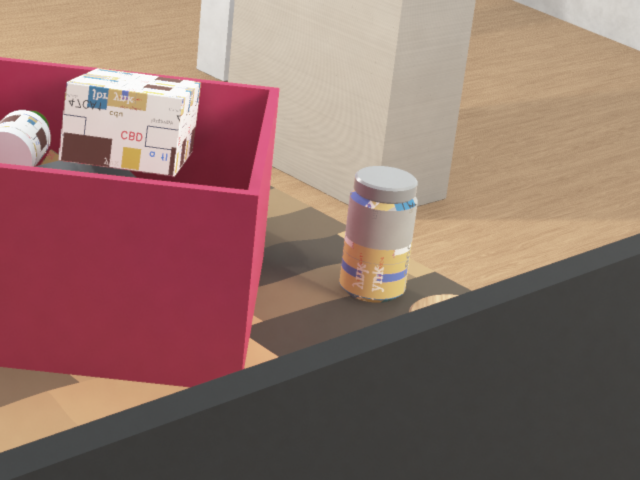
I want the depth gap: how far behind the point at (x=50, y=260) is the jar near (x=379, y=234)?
about 0.18 m

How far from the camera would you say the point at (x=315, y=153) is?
about 3.30 m

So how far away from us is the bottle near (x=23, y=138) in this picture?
about 1.20 m

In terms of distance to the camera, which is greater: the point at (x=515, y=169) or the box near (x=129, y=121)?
the point at (x=515, y=169)

